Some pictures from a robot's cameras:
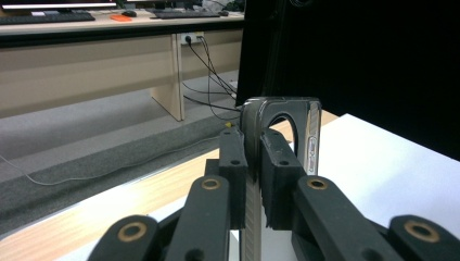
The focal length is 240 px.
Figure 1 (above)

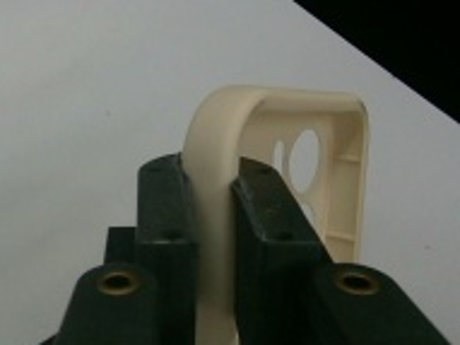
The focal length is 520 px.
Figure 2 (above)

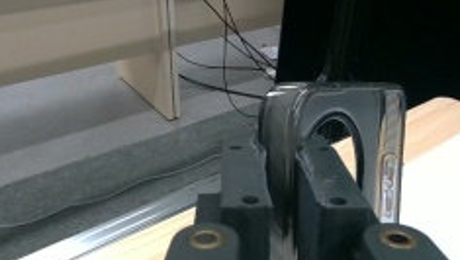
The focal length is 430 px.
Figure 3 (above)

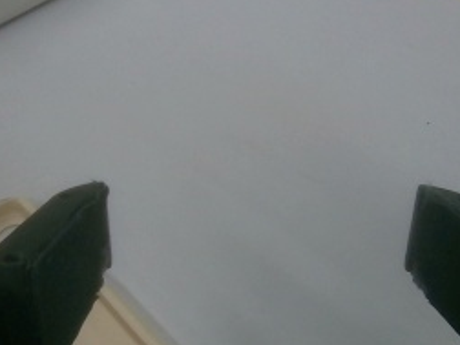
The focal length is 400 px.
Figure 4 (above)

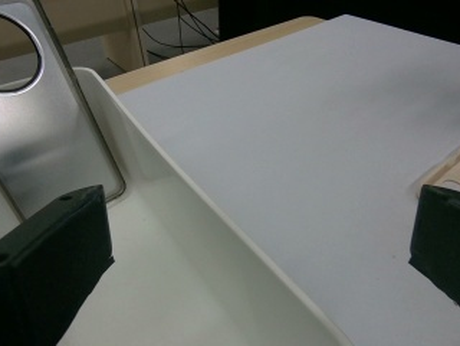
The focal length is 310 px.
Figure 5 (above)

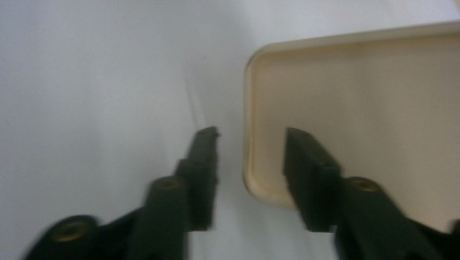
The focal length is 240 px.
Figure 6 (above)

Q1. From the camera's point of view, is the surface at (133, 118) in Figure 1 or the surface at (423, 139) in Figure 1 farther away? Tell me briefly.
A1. Farther: the surface at (133, 118) in Figure 1

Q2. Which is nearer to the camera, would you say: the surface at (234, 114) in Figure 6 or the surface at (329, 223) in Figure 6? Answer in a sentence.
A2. It looks like the surface at (329, 223) in Figure 6 is nearer.

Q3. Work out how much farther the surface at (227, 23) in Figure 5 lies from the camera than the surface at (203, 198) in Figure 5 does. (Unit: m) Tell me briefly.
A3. Around 1.37 metres deeper.

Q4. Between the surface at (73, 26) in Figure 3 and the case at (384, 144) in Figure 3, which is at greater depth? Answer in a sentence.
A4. The surface at (73, 26) in Figure 3 is the more distant one.

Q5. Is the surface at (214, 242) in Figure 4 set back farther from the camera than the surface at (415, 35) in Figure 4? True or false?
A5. false

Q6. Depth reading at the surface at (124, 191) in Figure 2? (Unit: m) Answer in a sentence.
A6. The depth is 0.28 metres.

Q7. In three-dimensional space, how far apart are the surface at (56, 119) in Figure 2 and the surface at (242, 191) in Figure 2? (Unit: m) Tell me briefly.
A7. Close to 0.22 metres.

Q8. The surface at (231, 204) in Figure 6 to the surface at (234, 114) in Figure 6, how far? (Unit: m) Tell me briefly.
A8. Best guess: 0.06 metres.

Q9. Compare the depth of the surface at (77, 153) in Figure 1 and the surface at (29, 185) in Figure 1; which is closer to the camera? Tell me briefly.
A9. Going with the surface at (29, 185) in Figure 1.

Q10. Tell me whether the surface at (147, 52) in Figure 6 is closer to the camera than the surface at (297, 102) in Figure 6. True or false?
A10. false

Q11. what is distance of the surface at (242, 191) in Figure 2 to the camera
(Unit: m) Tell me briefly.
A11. Roughly 0.10 metres.

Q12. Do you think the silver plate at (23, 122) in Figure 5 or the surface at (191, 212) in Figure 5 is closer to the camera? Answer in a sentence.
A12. The closer one is the surface at (191, 212) in Figure 5.

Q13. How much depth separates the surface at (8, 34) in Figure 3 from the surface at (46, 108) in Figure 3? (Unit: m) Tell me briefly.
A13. 0.60 metres more distance.

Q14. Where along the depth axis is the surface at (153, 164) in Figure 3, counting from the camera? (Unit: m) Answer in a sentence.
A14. Its depth is about 1.60 metres.

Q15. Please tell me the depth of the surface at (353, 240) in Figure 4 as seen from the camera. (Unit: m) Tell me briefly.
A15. Roughly 0.19 metres from the viewpoint.

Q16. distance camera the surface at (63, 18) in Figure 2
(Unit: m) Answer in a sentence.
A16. It's about 0.34 metres away.

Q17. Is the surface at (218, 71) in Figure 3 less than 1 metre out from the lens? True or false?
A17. false

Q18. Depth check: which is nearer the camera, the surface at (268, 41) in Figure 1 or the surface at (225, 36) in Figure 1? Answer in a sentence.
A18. I'd say the surface at (268, 41) in Figure 1.

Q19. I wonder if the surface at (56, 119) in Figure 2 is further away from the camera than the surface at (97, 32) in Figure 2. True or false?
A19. false

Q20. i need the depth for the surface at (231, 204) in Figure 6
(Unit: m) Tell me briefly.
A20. Maybe 0.16 metres.

